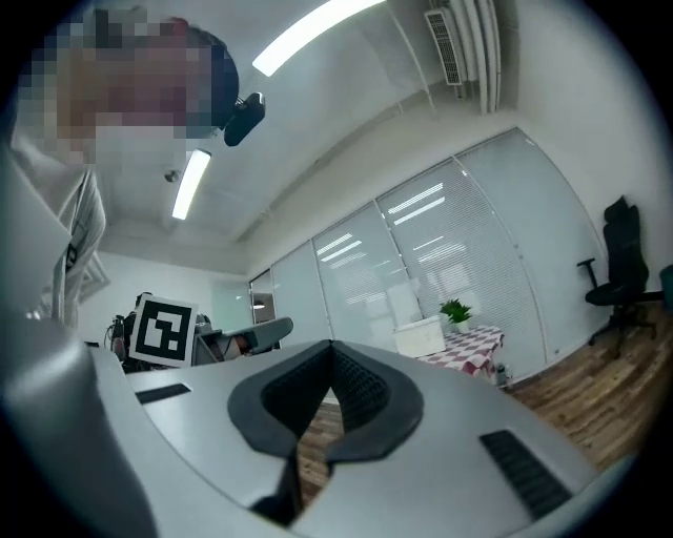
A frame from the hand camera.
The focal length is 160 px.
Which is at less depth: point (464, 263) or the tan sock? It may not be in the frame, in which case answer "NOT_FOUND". NOT_FOUND
Along the viewing direction, how far away is the potted plant? It may not be in the frame, in which case answer "NOT_FOUND". 1.06m.
Depth estimate for point (461, 332), please. 1.05m.
Camera-to-point (358, 161) range? 2.14m.
